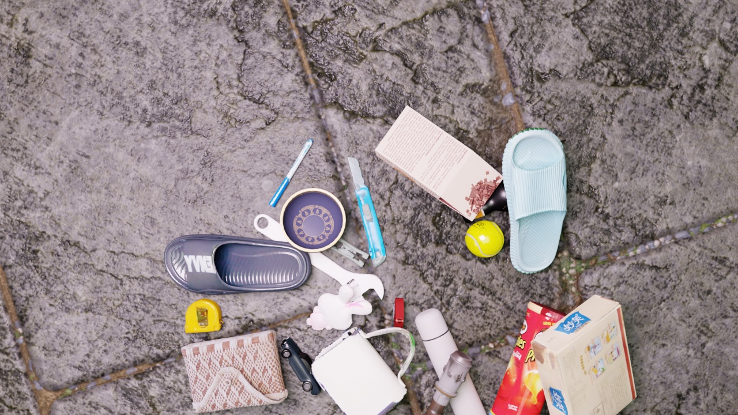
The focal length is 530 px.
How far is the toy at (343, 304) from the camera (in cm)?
94.4
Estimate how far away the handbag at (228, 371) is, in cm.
93.0
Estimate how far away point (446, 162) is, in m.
0.891
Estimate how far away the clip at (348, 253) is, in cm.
96.0
